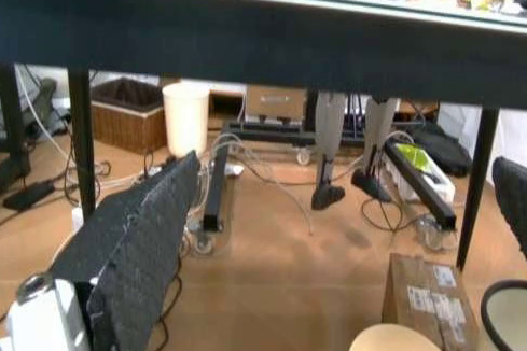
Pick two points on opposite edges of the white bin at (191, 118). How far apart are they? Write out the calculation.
Real span ~ 20.7 cm
Endpoints: (166, 120), (207, 117)
Apparent span = sqrt((207 - 166)**2 + (120 - 117)**2) = 41 px
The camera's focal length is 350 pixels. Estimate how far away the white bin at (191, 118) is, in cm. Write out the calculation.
Distance = focal length * real span / apparent span = 350 * 20.7 / 41 = 176.7 cm
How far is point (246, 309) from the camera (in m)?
1.117
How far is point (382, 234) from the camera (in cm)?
154.5
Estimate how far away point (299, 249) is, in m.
1.389
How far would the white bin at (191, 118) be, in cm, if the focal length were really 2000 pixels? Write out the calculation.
Distance = focal length * real span / apparent span = 2000 * 20.7 / 41 = 1009.8 cm
